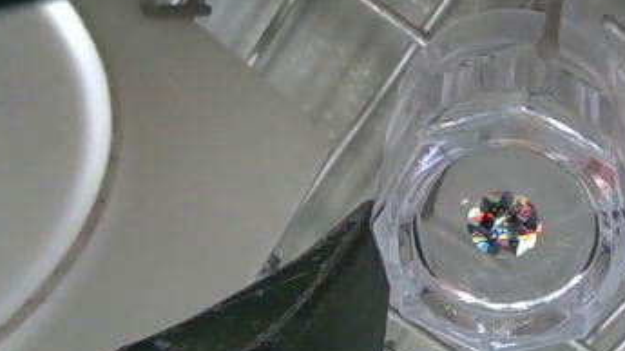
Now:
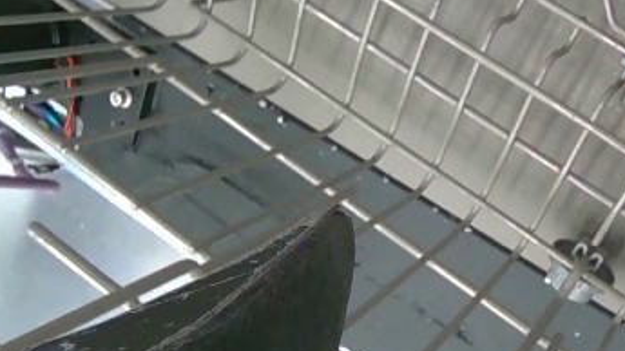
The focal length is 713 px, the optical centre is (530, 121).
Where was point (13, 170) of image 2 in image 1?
out of view
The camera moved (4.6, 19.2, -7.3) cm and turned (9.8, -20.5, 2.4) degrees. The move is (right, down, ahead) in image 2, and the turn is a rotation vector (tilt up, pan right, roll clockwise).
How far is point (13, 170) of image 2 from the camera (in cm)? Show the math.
Match in image 1: out of view, so can't triangulate
Depth ~ 51.2 cm
